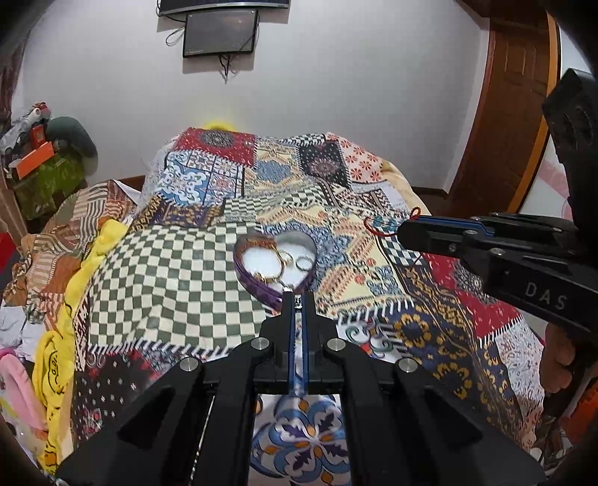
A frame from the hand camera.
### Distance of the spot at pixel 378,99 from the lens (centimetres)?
131.6

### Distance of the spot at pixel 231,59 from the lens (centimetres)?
96.4

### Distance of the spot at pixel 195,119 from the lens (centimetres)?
115.5

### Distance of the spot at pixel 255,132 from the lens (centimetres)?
132.5

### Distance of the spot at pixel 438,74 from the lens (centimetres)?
119.9

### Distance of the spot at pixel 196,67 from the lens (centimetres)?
94.0

